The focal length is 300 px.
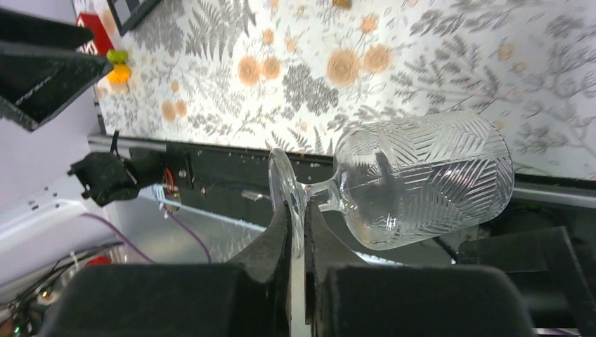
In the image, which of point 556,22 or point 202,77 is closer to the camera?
point 556,22

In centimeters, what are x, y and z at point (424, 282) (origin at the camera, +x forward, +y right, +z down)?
(3.3, 1.3, 1.2)

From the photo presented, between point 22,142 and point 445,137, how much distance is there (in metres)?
0.86

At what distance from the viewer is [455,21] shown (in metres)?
0.29

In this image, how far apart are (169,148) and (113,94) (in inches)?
7.93

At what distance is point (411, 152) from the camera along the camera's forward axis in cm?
14.5

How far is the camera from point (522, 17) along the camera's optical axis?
259 mm

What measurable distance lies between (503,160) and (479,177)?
0.02m

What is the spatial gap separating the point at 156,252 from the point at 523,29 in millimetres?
796

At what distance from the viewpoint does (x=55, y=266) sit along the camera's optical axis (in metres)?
0.74

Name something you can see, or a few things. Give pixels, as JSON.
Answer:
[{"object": "clear wine glass", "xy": [422, 182]}]

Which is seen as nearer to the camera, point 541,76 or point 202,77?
point 541,76

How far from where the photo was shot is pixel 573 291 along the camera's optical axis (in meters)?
0.17

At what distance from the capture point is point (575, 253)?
19.0cm

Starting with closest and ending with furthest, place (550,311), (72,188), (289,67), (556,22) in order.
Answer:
1. (550,311)
2. (556,22)
3. (289,67)
4. (72,188)

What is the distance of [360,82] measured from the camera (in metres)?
0.35

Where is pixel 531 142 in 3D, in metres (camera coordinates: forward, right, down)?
(0.280, 0.215, -0.028)

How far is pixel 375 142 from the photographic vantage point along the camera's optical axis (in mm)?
147
